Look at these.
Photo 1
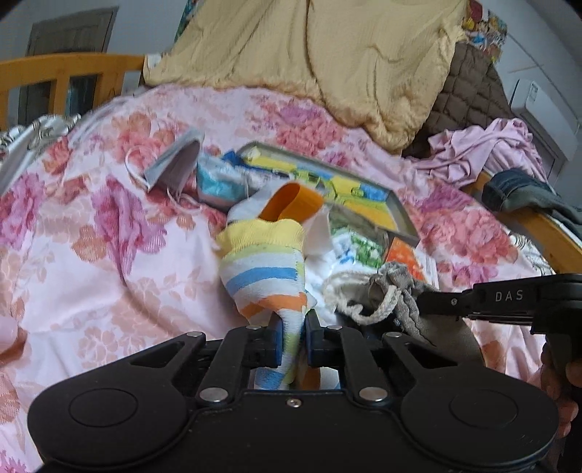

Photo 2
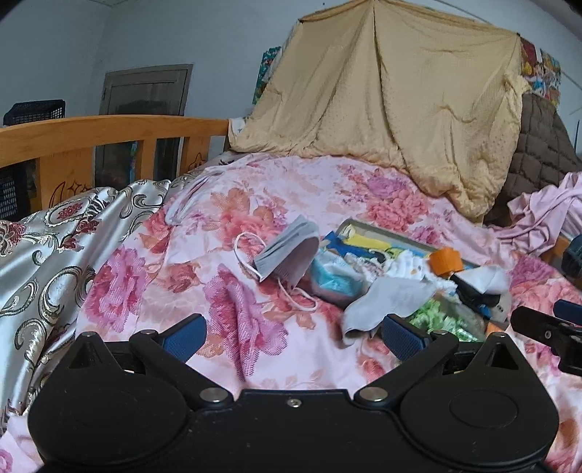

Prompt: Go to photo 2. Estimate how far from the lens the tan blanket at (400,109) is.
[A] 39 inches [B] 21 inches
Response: [A]

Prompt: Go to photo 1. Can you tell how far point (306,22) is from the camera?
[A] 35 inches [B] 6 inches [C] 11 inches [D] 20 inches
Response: [A]

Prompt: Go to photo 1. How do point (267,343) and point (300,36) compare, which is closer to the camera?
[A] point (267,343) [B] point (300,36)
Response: [A]

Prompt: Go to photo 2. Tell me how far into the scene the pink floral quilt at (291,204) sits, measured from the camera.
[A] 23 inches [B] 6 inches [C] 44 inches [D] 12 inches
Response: [A]

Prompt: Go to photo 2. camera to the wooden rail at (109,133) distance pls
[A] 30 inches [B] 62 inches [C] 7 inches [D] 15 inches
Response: [D]

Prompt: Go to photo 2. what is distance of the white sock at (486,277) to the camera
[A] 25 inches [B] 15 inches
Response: [B]

